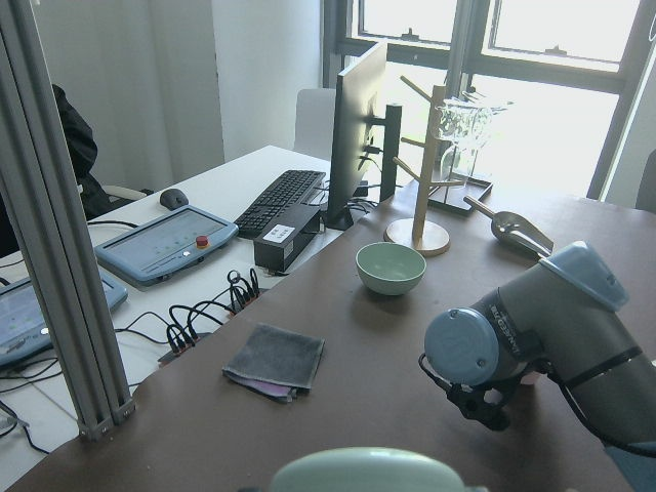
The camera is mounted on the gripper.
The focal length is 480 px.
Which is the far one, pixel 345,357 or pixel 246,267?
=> pixel 246,267
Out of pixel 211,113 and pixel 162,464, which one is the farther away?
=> pixel 211,113
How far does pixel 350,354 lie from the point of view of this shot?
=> 76.8cm
